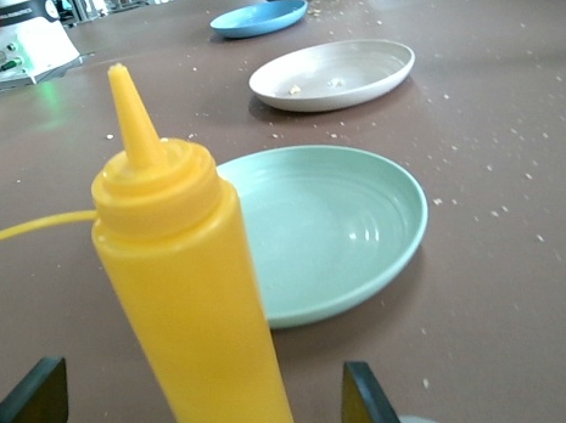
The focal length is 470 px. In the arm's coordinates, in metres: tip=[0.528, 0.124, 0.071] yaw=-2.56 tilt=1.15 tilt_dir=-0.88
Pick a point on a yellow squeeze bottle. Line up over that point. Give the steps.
Yellow squeeze bottle: pixel (168, 235)
Going straight down, the gripper lands at: (209, 371)
Gap right in the image ≈ 0.005 m (measured in the arm's xy plane; from this camera angle, the point appears left of the landing spot)
Gap up in the image ≈ -0.003 m
Image right, in the arm's axes = (cos(yaw), sin(yaw)) = (cos(-2.56), sin(-2.56)) = (-0.836, -0.549)
Image up, in the arm's axes = (-sin(yaw), cos(yaw)) = (0.549, -0.836)
Move = gap right × image right + gap up × image up = 0.005 × (-0.836, -0.549) + (-0.003) × (0.549, -0.836) = (-0.006, 0.000) m
Target = tip + move = (0.528, 0.124) + (-0.006, 0.000) = (0.522, 0.124) m
Distance to move = √((-0.006)² + 0.000²) = 0.006 m
Already lined up (within 0.02 m)? 0.006 < 0.02, so yes
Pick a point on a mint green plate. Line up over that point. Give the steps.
Mint green plate: pixel (336, 215)
Going straight down, the gripper lands at: (209, 371)
Gap right in the image ≈ 0.068 m
Gap up in the image ≈ 0.182 m
Image right, in the arm's axes = (cos(yaw), sin(yaw)) = (cos(-2.56), sin(-2.56)) = (-0.836, -0.549)
Image up, in the arm's axes = (-sin(yaw), cos(yaw)) = (0.549, -0.836)
Move = gap right × image right + gap up × image up = 0.068 × (-0.836, -0.549) + 0.182 × (0.549, -0.836) = (0.043, -0.189) m
Target = tip + move = (0.528, 0.124) + (0.043, -0.189) = (0.571, -0.065) m
Distance to move = √(0.043² + (-0.189)²) = 0.194 m
Already lined up (within 0.02 m)? 0.194 ≥ 0.02, so no
